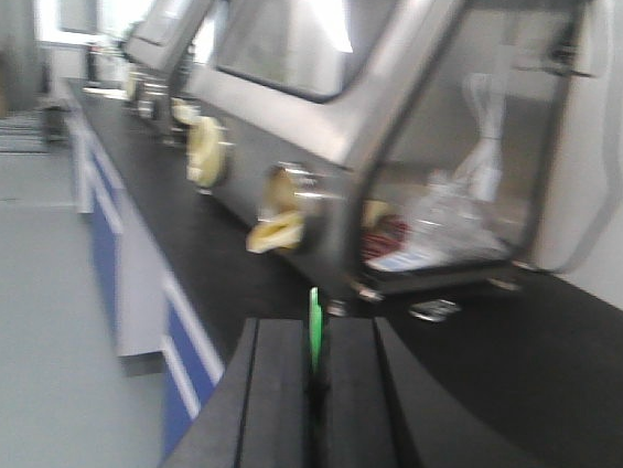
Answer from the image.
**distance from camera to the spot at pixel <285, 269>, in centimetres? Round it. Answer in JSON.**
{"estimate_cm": 93}

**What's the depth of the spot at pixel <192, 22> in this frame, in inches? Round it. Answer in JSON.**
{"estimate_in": 66}

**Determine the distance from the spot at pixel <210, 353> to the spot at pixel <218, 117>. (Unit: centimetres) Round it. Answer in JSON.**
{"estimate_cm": 55}

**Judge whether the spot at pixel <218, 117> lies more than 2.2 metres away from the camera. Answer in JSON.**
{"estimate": false}

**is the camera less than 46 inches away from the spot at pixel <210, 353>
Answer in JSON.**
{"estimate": true}

